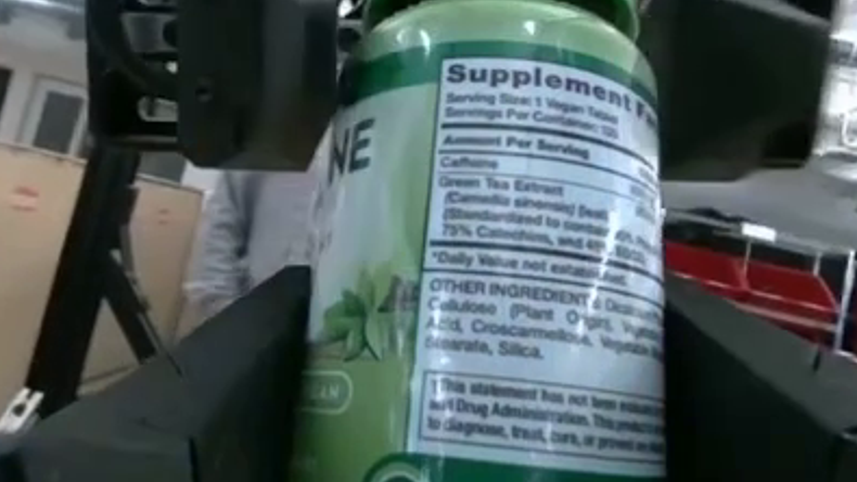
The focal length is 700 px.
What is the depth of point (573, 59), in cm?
8.4
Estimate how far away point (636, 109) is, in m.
0.09
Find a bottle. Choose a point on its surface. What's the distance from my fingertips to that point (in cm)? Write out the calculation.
Where the fingertips would meet: at (460, 287), depth ≈ 10.9 cm
Bottle: at (478, 448), depth ≈ 6.8 cm
Forward = object depth − fingertip depth = 6.8 − 10.9 = -4.1 cm
Right of the fingertips ≈ -0.2 cm
Down from the fingertips ≈ 0.9 cm
Straight-line distance = √(forward² + right² + down²) = √((-4.1)² + (-0.2)² + 0.9²) = 4.2 cm
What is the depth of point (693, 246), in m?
3.89
